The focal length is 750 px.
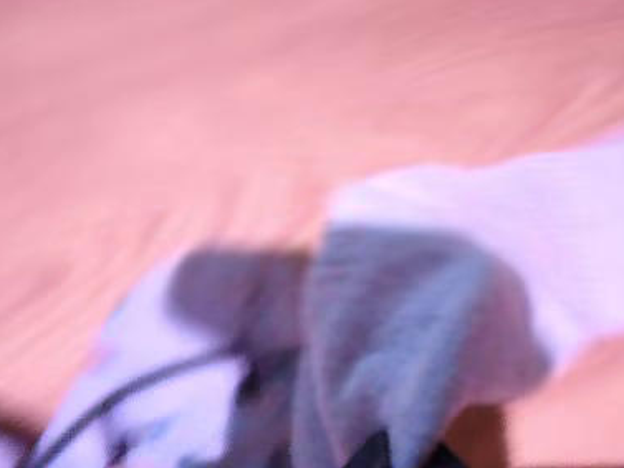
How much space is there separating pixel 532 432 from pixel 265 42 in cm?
16.9

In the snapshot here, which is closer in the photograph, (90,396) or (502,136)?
(90,396)

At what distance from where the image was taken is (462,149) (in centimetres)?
26.6

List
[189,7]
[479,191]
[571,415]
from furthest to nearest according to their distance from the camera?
[189,7] > [479,191] > [571,415]

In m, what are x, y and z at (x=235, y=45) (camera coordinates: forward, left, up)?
(0.285, 0.027, 0.069)

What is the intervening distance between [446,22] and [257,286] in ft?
0.417

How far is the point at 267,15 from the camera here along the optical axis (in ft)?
0.952

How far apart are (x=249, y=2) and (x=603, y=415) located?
7.69 inches

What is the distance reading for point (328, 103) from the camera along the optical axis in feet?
0.901

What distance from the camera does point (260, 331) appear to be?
9.05 inches

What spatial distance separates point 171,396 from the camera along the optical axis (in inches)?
8.85

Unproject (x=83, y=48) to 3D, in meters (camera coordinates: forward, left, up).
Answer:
(0.287, 0.082, 0.066)

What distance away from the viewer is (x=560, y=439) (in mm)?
224

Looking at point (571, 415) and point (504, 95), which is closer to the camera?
point (571, 415)

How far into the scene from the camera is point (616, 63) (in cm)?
27.7

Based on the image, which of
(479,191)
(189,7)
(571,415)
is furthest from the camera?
(189,7)

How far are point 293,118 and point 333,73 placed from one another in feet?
0.077

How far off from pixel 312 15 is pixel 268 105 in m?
0.041

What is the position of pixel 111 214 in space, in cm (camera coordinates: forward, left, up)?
(26.1, 6.7, 0.6)

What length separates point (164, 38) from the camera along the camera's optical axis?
287 mm

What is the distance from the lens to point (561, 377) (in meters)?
0.232

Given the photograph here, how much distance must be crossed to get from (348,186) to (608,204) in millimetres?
90
